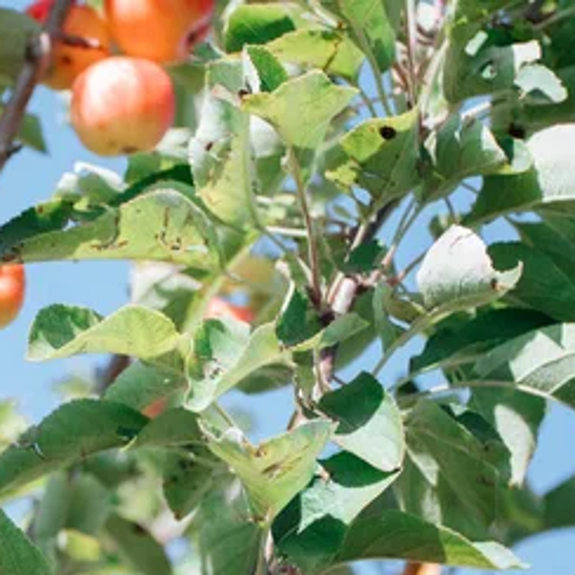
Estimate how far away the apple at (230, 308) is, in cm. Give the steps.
Endpoints: (207, 306), (254, 314)
True span ~ 2.6 cm
Span in pixels = sqrt((254 - 207)**2 + (314 - 306)**2) = 48 px
Focal length ~ 3480 px
Distance = focal length * true span / span in pixels = 3480 * 2.6 / 48 = 188.5 cm
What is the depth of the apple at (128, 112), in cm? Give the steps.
Endpoints: (69, 106), (175, 106)
True span ~ 5.5 cm
Span in pixels = 175 - 69 = 106 px
Distance = focal length * true span / span in pixels = 3480 * 5.5 / 106 = 180.6 cm
